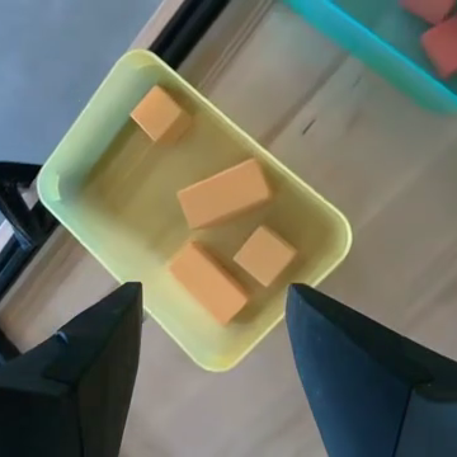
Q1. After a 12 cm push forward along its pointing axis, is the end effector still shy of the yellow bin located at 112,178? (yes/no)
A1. Yes.

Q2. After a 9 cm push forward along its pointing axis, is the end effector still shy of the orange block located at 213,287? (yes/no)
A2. Yes.

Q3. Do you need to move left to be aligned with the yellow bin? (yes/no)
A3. Yes.

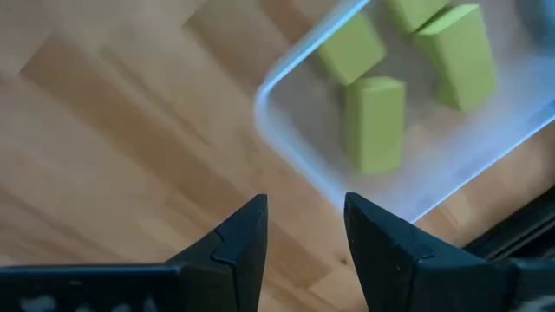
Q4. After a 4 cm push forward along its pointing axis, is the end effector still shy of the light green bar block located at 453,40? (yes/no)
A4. Yes.

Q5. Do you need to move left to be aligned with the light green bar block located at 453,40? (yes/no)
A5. No.

